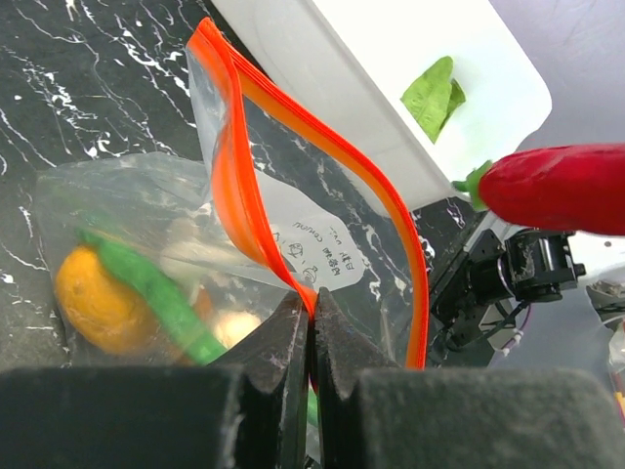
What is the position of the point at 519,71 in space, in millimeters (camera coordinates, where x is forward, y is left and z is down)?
(586, -290, -228)

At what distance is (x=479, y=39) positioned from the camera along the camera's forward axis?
0.59 metres

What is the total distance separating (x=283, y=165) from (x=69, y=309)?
0.878 ft

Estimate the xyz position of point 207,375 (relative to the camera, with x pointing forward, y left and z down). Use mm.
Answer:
(34, 9, 12)

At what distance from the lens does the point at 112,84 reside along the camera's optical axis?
1.360 ft

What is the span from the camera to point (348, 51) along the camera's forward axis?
41.7 centimetres

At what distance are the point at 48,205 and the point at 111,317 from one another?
0.423ft

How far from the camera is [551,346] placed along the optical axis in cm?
65.0

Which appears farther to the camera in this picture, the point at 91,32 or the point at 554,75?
the point at 554,75

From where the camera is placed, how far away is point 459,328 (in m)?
0.54

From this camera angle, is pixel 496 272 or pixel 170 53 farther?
pixel 496 272

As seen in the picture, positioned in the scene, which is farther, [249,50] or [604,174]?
[249,50]

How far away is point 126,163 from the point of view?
39.4cm

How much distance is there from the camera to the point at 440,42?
0.62 m

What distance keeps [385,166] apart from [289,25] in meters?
0.18

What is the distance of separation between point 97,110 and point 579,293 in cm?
79.8

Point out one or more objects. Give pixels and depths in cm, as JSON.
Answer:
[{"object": "orange round fruit", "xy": [94, 298], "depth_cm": 29.1}, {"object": "slim green pepper", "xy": [149, 285], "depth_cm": 27.7}, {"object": "zipper", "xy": [237, 186], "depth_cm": 11.8}, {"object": "zip-top bag", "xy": [320, 186], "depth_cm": 51.0}]

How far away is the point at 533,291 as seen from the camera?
0.50 metres
